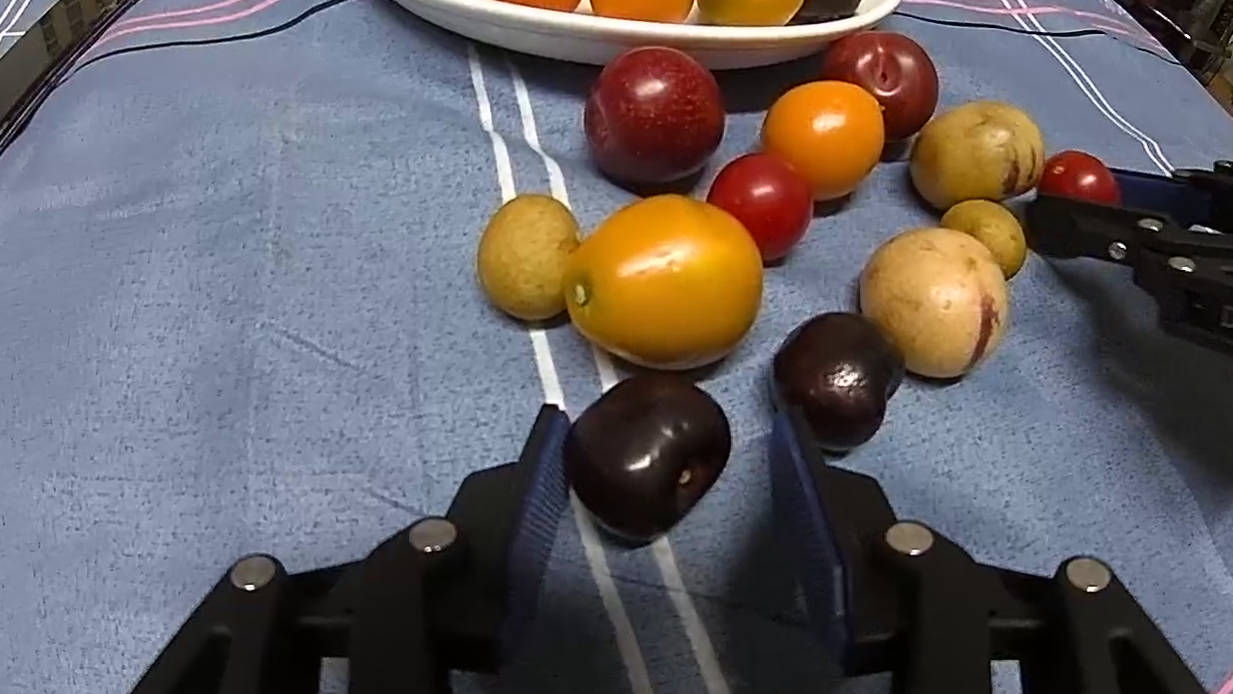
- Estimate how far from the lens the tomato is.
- About 16.9 cm.
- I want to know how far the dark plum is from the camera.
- About 10.6 cm.
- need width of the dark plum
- About 3.1 cm.
